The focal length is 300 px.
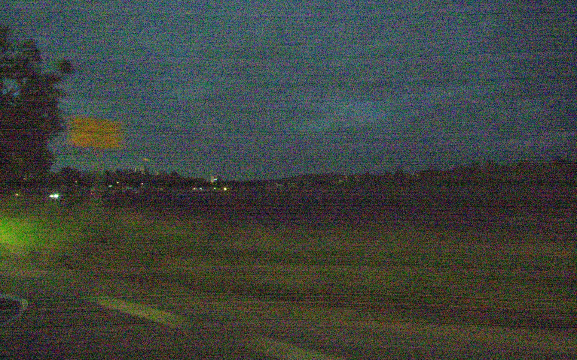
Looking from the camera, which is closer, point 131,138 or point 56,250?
point 56,250

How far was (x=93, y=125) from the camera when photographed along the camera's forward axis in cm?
639

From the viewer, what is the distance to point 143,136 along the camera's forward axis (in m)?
6.89

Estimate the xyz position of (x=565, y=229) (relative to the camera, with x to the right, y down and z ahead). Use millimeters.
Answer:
(8627, 1316, 9199)

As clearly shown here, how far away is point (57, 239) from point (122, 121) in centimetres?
274

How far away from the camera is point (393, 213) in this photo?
20.4 metres

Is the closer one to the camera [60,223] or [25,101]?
[60,223]

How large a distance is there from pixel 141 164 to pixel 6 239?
11.8 ft

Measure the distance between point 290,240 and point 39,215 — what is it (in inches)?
307

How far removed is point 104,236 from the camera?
5440 millimetres

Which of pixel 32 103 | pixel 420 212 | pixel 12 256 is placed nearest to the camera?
pixel 12 256

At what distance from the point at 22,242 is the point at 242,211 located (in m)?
20.5

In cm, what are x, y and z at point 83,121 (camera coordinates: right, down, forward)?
(-437, -130, 627)

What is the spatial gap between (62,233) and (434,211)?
2035 centimetres

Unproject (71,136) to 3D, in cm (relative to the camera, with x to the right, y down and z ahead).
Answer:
(-454, -99, 616)

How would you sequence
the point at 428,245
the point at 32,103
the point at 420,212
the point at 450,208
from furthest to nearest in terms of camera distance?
the point at 450,208 > the point at 420,212 > the point at 32,103 > the point at 428,245

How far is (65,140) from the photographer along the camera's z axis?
609cm

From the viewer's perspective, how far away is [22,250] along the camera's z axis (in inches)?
242

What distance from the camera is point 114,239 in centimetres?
535

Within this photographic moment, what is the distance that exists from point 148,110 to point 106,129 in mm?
986

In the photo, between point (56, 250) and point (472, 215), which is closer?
point (56, 250)

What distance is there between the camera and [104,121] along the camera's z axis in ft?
21.4

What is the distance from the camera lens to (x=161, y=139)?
7.01 meters
